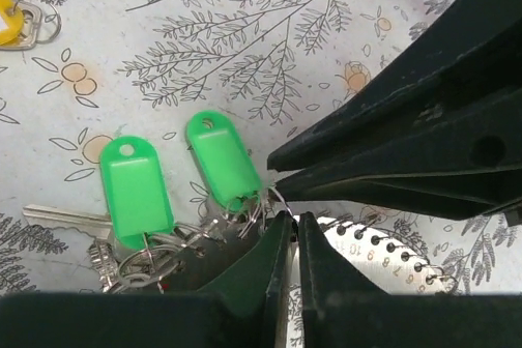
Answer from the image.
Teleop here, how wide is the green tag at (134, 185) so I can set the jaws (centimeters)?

2.2

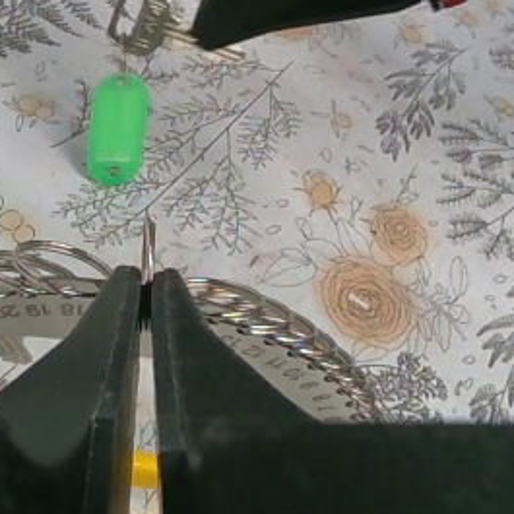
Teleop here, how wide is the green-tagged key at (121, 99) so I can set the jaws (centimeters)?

2.2

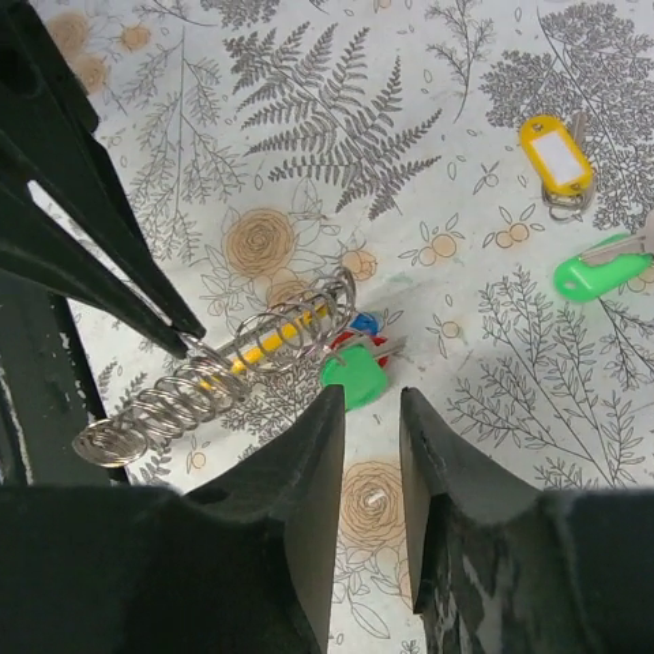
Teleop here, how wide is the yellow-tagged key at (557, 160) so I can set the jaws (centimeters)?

2.2

